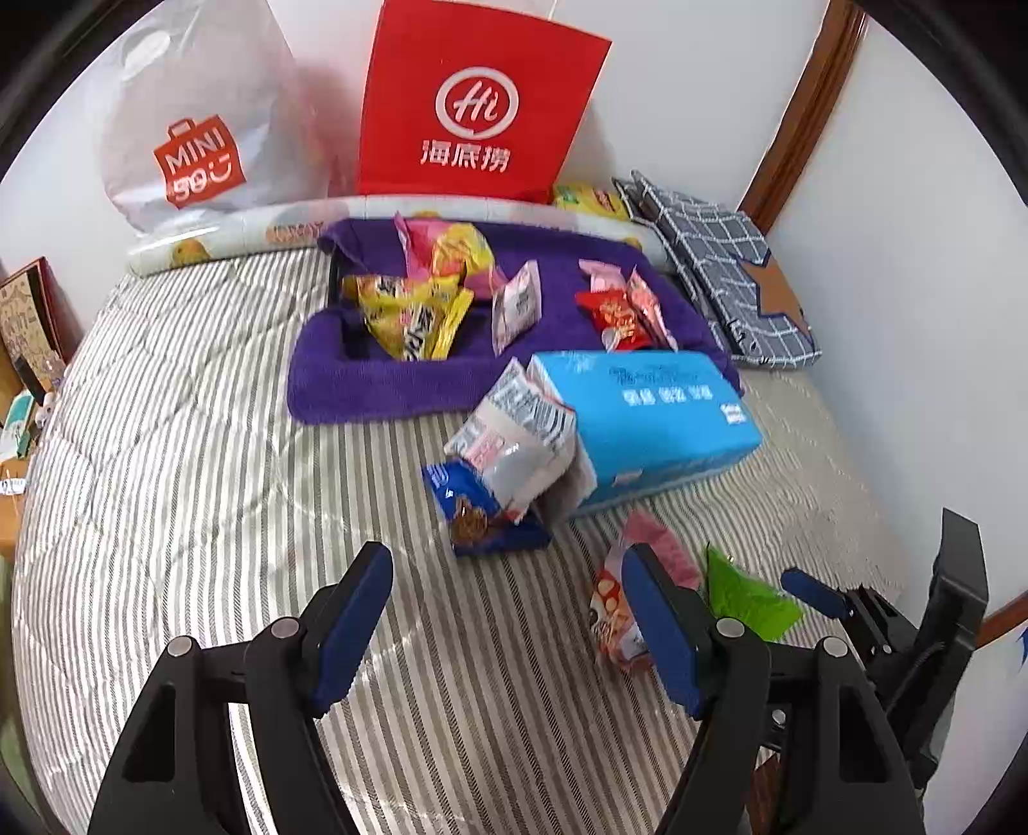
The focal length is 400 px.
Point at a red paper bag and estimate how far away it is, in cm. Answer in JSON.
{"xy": [476, 110], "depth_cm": 29.0}
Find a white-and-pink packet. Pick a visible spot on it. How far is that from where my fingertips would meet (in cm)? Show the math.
Where the fingertips would meet: at (506, 549), depth ~ 13.1 cm
White-and-pink packet: at (514, 431), depth ~ 20.2 cm
Ahead = object depth - fingertip depth = 20.2 - 13.1 = 7.1 cm
Right of the fingertips ~ 0.4 cm
Down from the fingertips ~ -4.3 cm
Straight-line distance = sqrt(ahead**2 + right**2 + down**2) = sqrt(7.1**2 + 0.4**2 + (-4.3)**2) = 8.3 cm
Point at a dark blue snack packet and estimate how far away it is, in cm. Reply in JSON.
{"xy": [479, 514], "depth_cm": 20.6}
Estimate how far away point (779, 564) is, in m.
0.251
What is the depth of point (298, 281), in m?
0.296
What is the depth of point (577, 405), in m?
0.201
